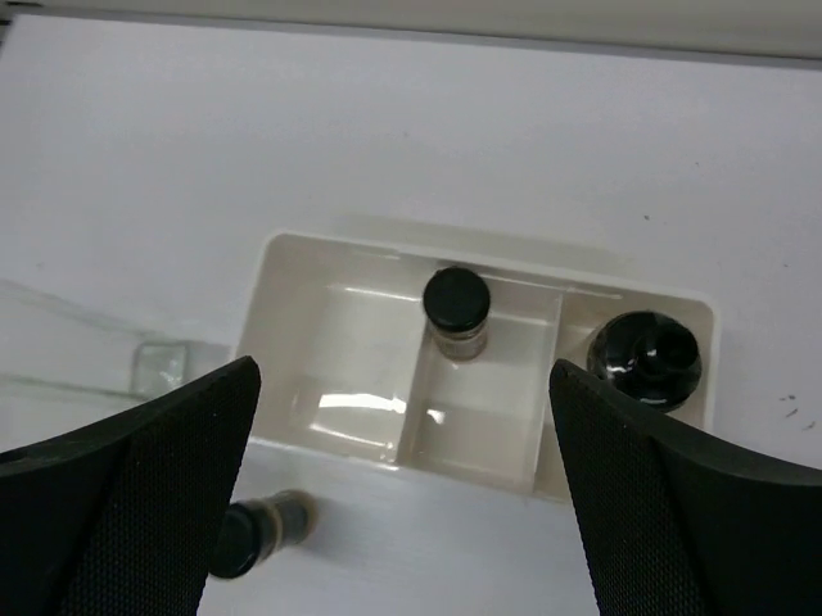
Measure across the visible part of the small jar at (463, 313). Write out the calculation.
Actual span ~ 3.5 cm
Opposite edges: (427, 313), (487, 313)
Span in the image = 487 - 427 = 60 px
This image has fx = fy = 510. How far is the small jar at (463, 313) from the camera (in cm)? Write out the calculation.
Distance = focal length * actual span / span in the image = 510 * 3.5 / 60 = 29.8 cm
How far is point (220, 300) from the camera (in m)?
0.438
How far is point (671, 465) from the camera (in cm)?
7.6
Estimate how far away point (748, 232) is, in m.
0.398
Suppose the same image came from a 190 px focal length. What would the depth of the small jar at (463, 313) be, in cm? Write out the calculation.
Distance = focal length * actual span / span in the image = 190 * 3.5 / 60 = 11.1 cm
